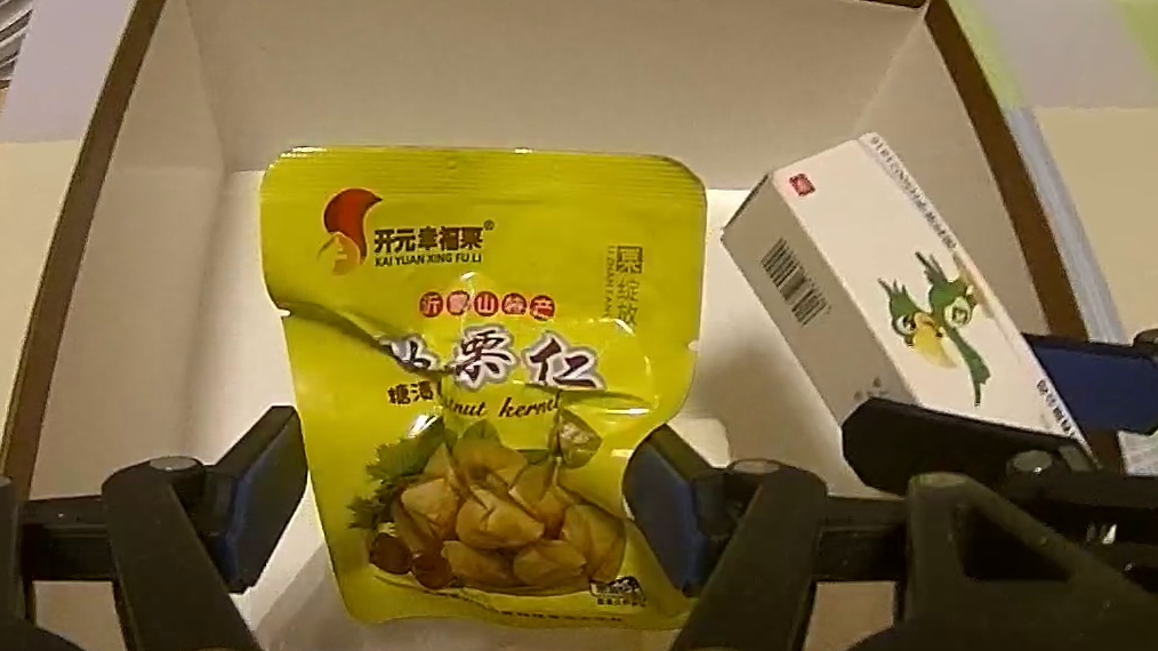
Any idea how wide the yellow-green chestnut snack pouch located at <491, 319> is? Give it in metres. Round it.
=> 0.07 m
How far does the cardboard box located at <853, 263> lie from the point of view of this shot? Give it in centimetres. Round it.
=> 16 cm
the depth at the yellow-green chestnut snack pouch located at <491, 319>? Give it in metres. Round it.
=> 0.14 m
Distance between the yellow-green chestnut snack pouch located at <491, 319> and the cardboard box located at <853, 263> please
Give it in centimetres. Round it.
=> 8 cm
